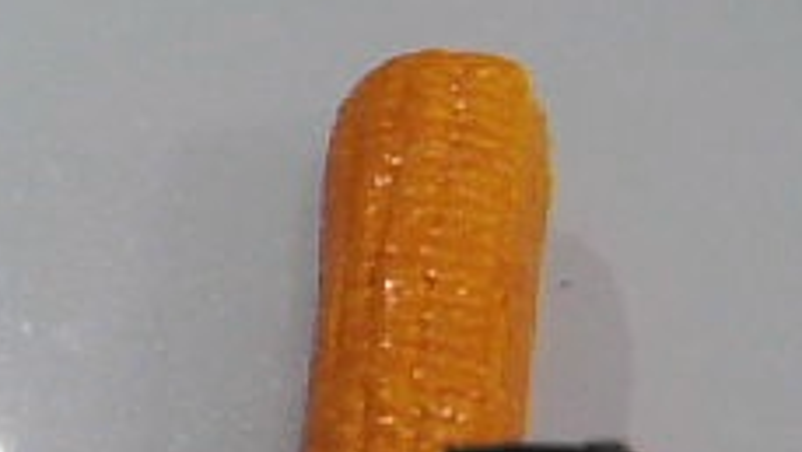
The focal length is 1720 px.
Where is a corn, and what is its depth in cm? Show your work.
Location: (436, 169)
Edges: (310, 386), (526, 405)
Size in the image = sqrt((526 - 310)^2 + (405 - 386)^2) = 217 px
Real size: about 3.8 cm
Distance from the camera = focal length * real size / size in the image = 1720 * 3.8 / 217 = 30.1 cm
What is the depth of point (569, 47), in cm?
39.9
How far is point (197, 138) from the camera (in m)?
0.398
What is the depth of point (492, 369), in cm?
30.3
